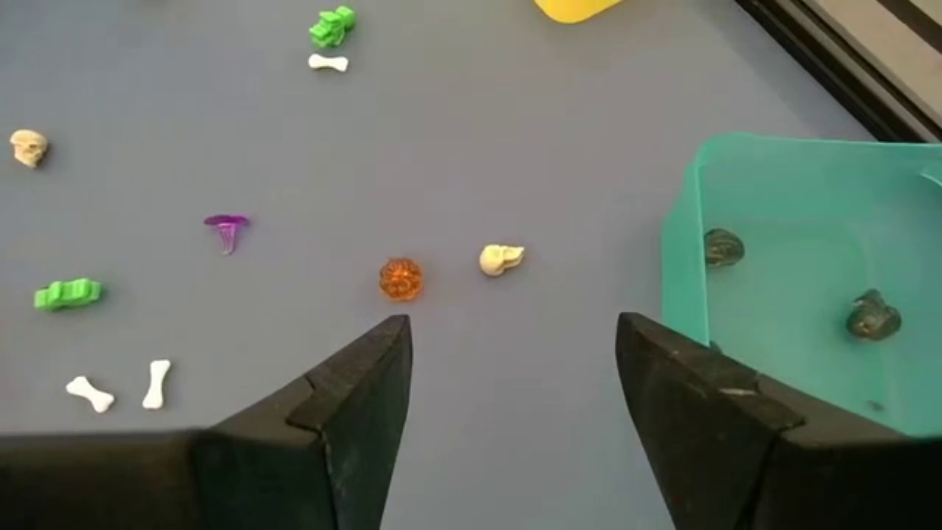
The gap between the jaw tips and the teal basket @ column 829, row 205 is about 0.234 m.
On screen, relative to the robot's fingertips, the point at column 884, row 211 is higher.
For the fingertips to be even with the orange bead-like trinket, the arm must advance 0.144 m.
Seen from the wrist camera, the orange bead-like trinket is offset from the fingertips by 0.047 m to the left.
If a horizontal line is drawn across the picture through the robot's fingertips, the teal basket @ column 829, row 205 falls above it.
